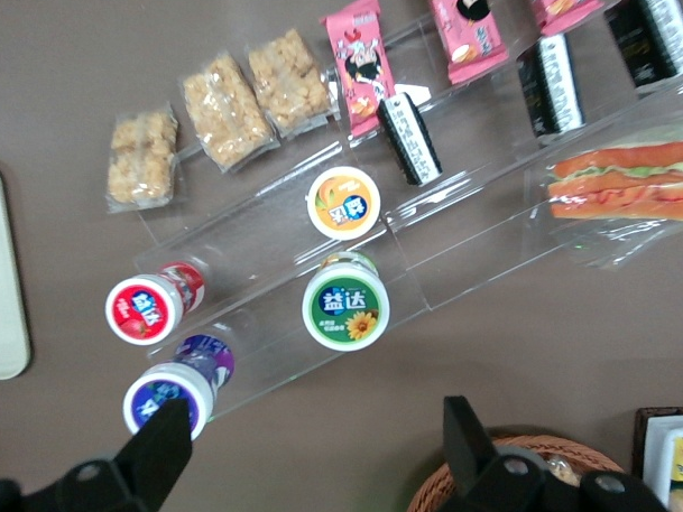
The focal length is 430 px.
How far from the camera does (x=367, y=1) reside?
412 millimetres

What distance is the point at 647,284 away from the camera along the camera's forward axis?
498 millimetres

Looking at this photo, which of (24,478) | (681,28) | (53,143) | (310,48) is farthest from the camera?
(24,478)

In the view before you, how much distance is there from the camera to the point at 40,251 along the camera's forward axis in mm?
511

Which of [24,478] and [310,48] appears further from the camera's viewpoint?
[24,478]

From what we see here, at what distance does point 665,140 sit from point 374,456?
45.9 centimetres

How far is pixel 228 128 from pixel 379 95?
15.8 cm

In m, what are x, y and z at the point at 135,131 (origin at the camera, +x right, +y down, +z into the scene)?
(-0.219, -0.132, 0.459)

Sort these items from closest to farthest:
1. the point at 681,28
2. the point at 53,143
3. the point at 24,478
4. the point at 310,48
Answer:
the point at 681,28
the point at 310,48
the point at 53,143
the point at 24,478

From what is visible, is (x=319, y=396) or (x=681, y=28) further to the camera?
(x=319, y=396)

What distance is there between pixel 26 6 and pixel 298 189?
1.162ft

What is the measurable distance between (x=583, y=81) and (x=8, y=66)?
63.2 cm

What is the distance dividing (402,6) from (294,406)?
0.48 meters

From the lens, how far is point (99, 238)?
506mm

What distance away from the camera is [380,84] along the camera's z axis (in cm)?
40.9

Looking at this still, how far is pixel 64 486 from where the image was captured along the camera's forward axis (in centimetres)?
9.3

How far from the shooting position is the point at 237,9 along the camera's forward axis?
1.517 feet

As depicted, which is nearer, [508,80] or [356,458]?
[508,80]

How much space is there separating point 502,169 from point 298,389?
1.159 feet

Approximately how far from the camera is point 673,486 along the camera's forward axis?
0.51m

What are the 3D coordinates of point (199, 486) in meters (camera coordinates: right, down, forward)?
(-0.183, 0.297, 0.555)

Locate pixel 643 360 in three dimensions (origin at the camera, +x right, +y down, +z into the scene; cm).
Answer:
(36.5, 12.7, 51.3)

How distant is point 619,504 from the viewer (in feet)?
0.27
